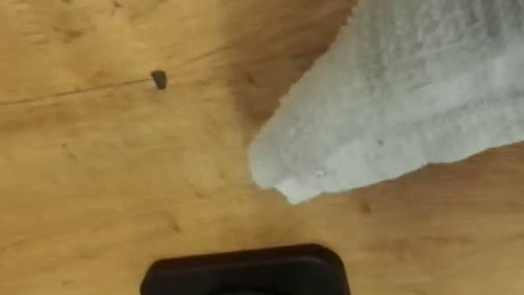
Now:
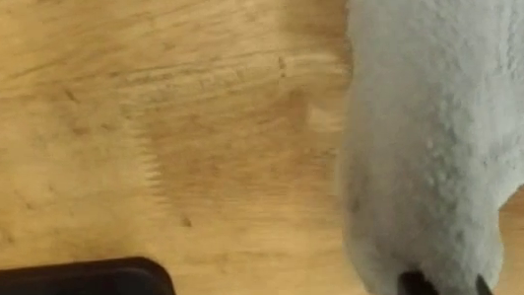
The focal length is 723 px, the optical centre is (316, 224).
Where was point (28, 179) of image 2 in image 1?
[198, 167]
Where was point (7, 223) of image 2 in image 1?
[174, 212]
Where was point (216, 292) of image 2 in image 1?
[389, 278]
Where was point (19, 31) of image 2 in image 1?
[199, 11]
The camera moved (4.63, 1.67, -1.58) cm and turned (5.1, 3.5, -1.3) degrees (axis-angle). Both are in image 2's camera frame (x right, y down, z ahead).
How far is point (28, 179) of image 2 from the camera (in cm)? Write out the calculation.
In image 1: (198, 167)
Lens distortion: small
Without the rotation = (198, 167) rotated by (-5.1, -3.5, 1.3) degrees = (153, 228)
Disparity in x = 153 - 28 = 125 px
Pixels from centre = 153 - 316 = -163 px
Depth = (focal length * move right - pixels from centre * move ahead) / disparity = (723 * 4.63 - (-163) * (-1.58)) / 125 = (3347.49 - 257.54) / 125 = 3089.95 / 125 = 24.7 cm
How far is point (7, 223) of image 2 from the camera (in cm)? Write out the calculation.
In image 1: (174, 212)
Lens distortion: small
Without the rotation = (174, 212) rotated by (-5.1, -3.5, 1.3) degrees = (127, 273)
Disparity in x = 127 - 7 = 120 px
Pixels from centre = 127 - 316 = -189 px
Depth = (focal length * move right - pixels from centre * move ahead) / disparity = (723 * 4.63 - (-189) * (-1.58)) / 120 = (3347.49 - 298.62) / 120 = 3048.87 / 120 = 25.4 cm
